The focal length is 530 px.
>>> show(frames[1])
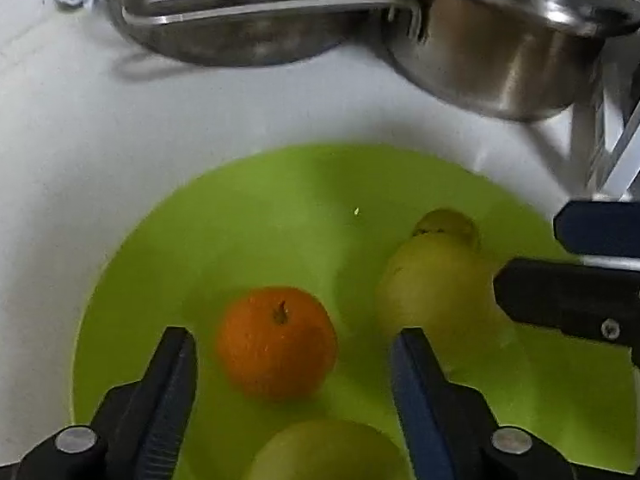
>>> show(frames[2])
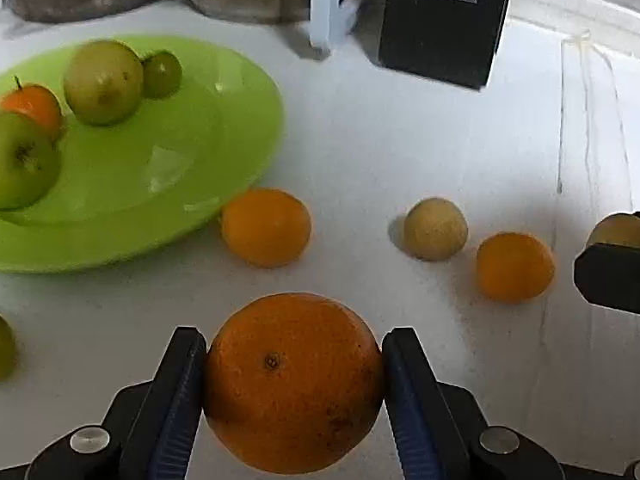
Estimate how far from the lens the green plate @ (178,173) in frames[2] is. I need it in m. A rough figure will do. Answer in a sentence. The green plate @ (178,173) in frames[2] has a depth from the camera of 0.27 m.
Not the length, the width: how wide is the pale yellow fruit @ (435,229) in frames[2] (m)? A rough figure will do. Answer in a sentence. The pale yellow fruit @ (435,229) in frames[2] is roughly 0.03 m across.
